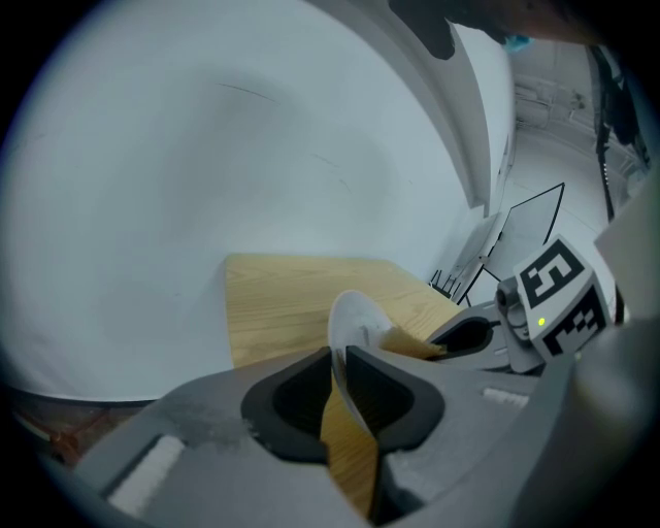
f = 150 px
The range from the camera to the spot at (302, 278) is 0.289 metres.
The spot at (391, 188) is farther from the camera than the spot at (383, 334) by 0.260 metres.
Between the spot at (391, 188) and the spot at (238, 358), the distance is 0.508 metres.
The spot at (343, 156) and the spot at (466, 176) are 0.799 metres apart.
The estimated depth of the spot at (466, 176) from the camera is 0.613 metres.
